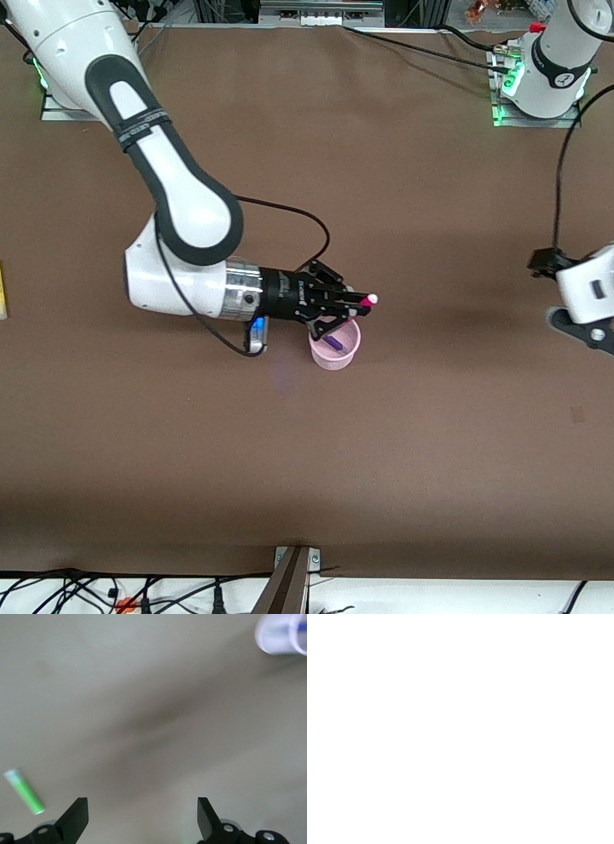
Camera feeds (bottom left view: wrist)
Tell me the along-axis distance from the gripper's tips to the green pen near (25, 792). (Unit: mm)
Approximately 280 mm.
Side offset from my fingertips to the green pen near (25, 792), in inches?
Left: 12.2 in.
